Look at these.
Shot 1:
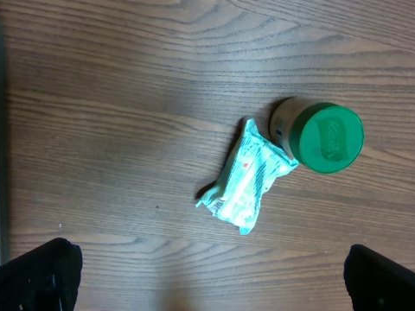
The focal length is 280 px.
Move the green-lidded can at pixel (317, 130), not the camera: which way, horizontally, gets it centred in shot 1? Left
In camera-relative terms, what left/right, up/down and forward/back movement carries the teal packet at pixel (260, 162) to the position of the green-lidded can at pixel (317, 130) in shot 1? 43 mm to the right, 30 mm up, 58 mm back
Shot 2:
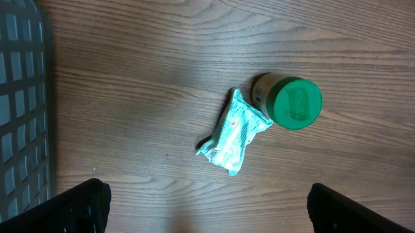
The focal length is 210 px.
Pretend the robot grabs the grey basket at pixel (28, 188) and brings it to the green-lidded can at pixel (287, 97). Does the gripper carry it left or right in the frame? Right
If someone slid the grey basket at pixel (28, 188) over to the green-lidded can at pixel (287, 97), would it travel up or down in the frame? Up
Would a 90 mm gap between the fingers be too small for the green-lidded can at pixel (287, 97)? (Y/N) N
